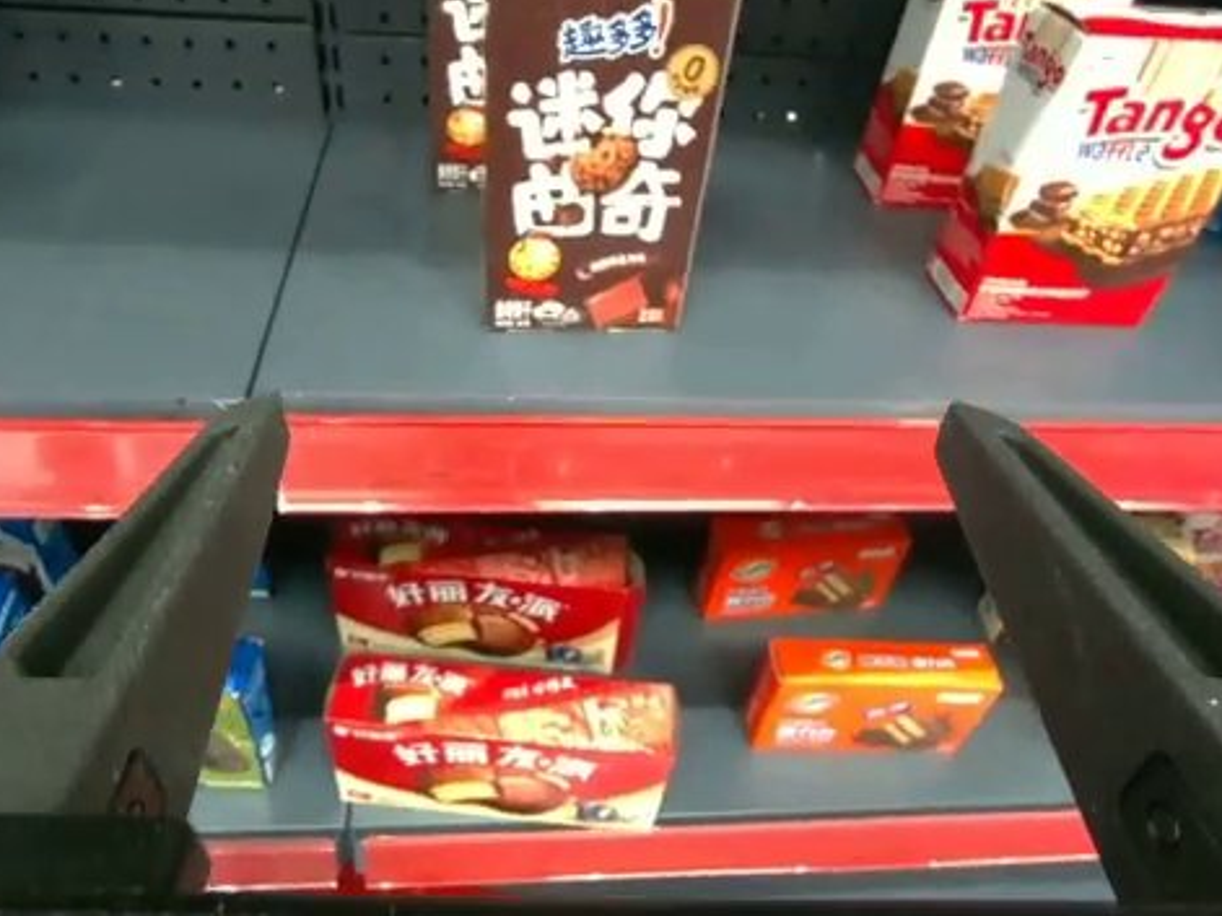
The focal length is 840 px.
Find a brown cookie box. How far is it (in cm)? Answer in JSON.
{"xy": [582, 151], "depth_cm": 34.0}
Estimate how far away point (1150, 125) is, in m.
0.37
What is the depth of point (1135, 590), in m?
0.09
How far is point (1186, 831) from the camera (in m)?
0.07
